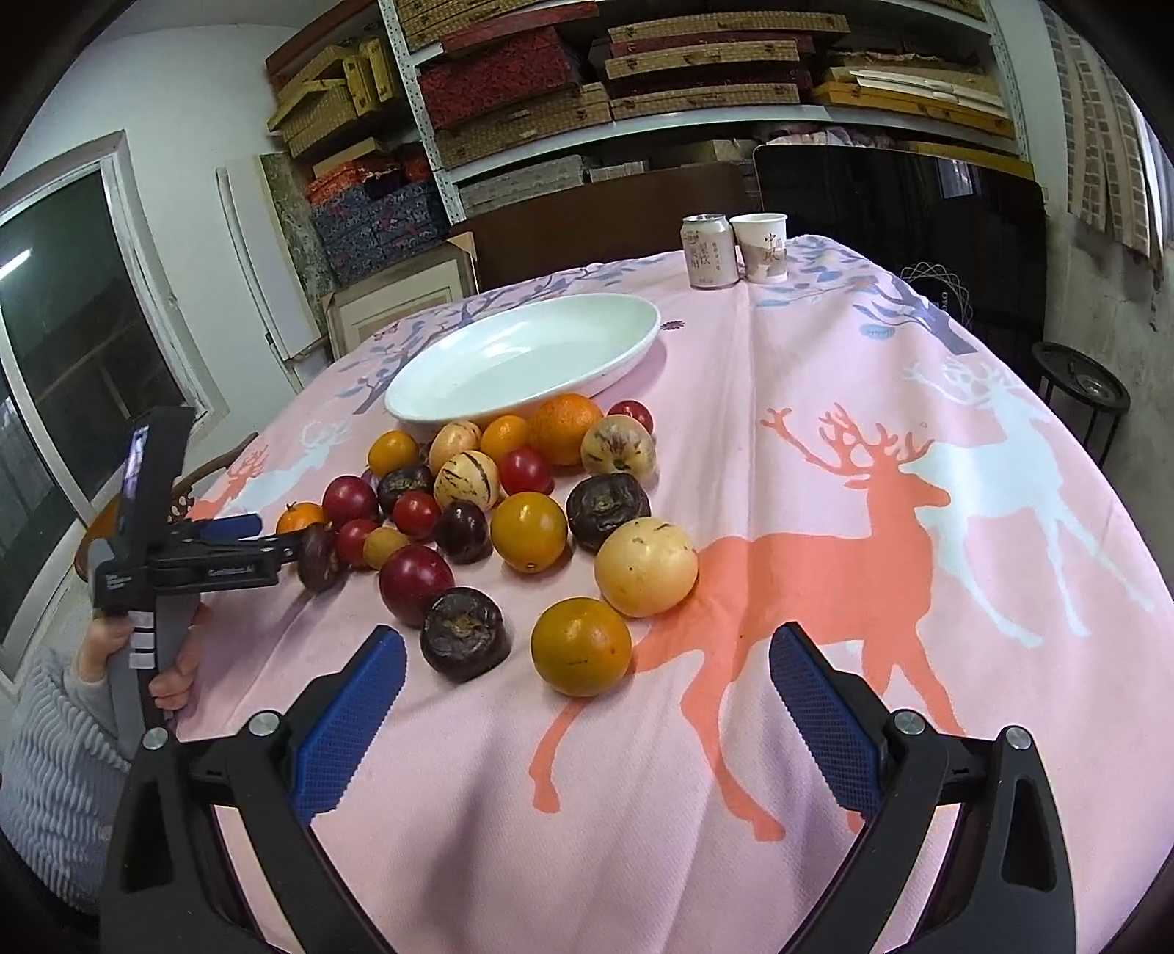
how wide would u say the small orange fruit at (580, 646) is
Answer in a sentence.
Answer:
I'd put it at 3.7 centimeters.
depth of the dark fruit at (465, 632)
Tell me briefly.
Answer:
Roughly 18.0 centimeters from the viewpoint.
